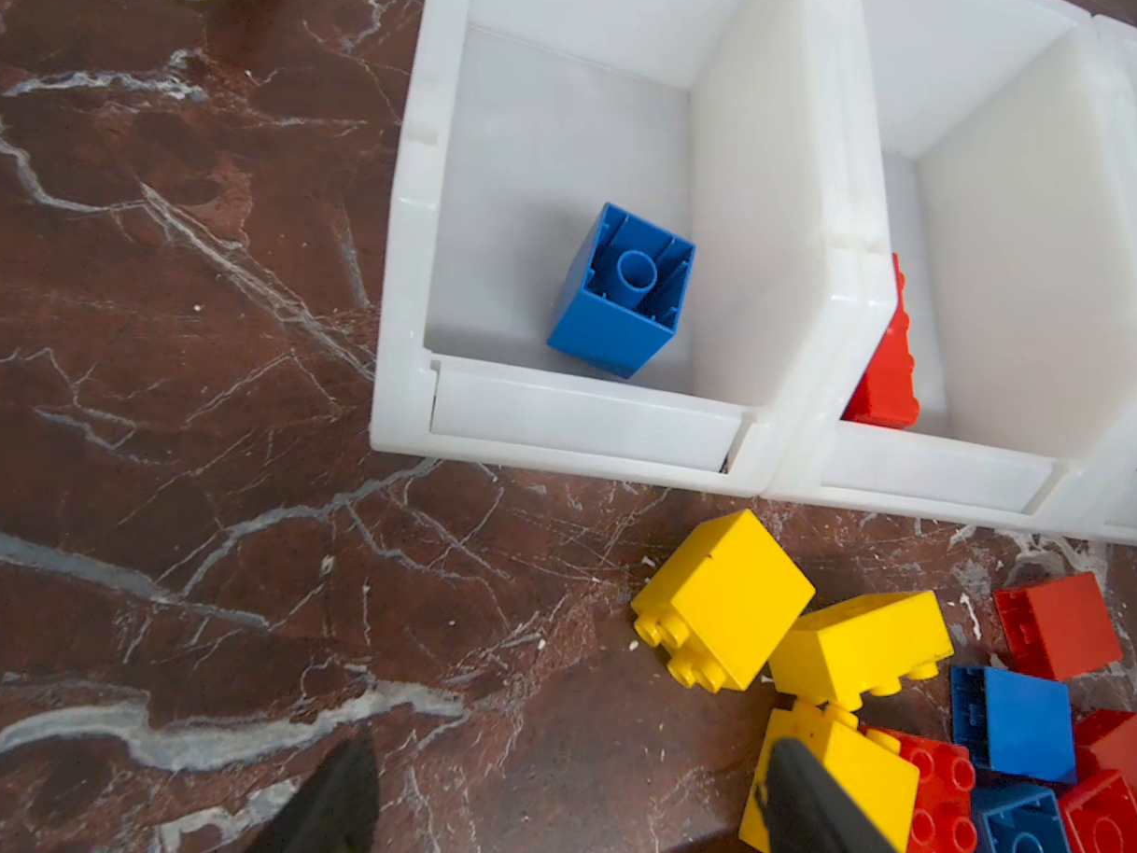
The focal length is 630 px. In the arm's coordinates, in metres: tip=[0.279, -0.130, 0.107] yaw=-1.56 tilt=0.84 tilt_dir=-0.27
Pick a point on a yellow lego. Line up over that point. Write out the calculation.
Yellow lego: at (719, 604)
Where the gripper would land: (462, 718)
Error right in the image ≈ 0.068 m
Error up in the image ≈ 0.029 m
Image right, in the arm's axes = (cos(yaw), sin(yaw)) = (cos(-1.56), sin(-1.56)) = (0.011, -1.000)
Image up, in the arm's axes = (-sin(yaw), cos(yaw)) = (1.000, 0.011)
Move = error right * image right + error up * image up = 0.068 * (0.011, -1.000) + 0.029 * (1.000, 0.011) = (0.030, -0.068) m
New position = tip + move = (0.279, -0.130) + (0.030, -0.068) = (0.309, -0.198) m
Length of the move = sqrt(0.030^2 + (-0.068)^2) = 0.074 m
Lined up to begin with (within 0.02 m)? 0.074 >= 0.02, so no
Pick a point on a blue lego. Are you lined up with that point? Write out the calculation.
Blue lego: at (619, 300)
Where the gripper would land: (462, 718)
Error right in the image ≈ 0.036 m
Error up in the image ≈ 0.113 m
Image right, in the arm's axes = (cos(yaw), sin(yaw)) = (cos(-1.56), sin(-1.56)) = (0.011, -1.000)
Image up, in the arm's axes = (-sin(yaw), cos(yaw)) = (1.000, 0.011)
Move = error right * image right + error up * image up = 0.036 * (0.011, -1.000) + 0.113 * (1.000, 0.011) = (0.113, -0.035) m
New position = tip + move = (0.279, -0.130) + (0.113, -0.035) = (0.392, -0.165) m
Length of the move = sqrt(0.113^2 + (-0.035)^2) = 0.118 m
Lined up (within 0.02 m)? 0.118 >= 0.02, so no
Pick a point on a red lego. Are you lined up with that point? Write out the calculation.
Red lego: at (1055, 616)
Where the gripper would land: (462, 718)
Error right in the image ≈ 0.221 m
Error up in the image ≈ 0.028 m
Image right, in the arm's axes = (cos(yaw), sin(yaw)) = (cos(-1.56), sin(-1.56)) = (0.011, -1.000)
Image up, in the arm's axes = (-sin(yaw), cos(yaw)) = (1.000, 0.011)
Move = error right * image right + error up * image up = 0.221 * (0.011, -1.000) + 0.028 * (1.000, 0.011) = (0.030, -0.221) m
New position = tip + move = (0.279, -0.130) + (0.030, -0.221) = (0.309, -0.351) m
Length of the move = sqrt(0.030^2 + (-0.221)^2) = 0.223 m
Lined up (within 0.02 m)? 0.223 >= 0.02, so no
